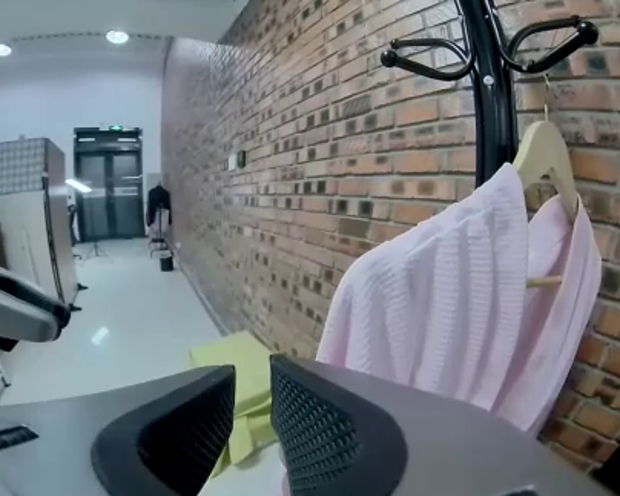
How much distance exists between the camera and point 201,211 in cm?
235.1

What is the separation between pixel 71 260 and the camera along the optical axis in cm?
201.3

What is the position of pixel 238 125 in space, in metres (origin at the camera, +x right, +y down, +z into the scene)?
(-0.465, -0.872, 1.447)

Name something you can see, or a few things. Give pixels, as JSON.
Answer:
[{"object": "pink garment", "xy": [464, 297]}, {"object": "black coat rack", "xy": [476, 19]}, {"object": "wooden hanger", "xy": [548, 158]}]

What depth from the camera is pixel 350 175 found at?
827mm

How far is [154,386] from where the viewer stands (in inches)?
2.33

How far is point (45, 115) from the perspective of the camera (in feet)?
7.098

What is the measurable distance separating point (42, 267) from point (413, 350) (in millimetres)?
2898

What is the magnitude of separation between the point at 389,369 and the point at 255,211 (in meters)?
1.302

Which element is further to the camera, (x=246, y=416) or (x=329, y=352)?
(x=246, y=416)

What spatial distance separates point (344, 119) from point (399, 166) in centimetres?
29.0

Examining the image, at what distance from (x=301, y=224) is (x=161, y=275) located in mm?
3319

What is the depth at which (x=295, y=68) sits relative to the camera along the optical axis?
94.6 centimetres

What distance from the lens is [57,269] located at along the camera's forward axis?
4.876ft

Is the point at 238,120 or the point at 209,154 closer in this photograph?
the point at 238,120

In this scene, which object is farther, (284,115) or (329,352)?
(284,115)

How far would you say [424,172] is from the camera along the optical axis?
635 millimetres

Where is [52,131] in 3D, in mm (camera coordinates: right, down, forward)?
(-4778, -2360, 2368)
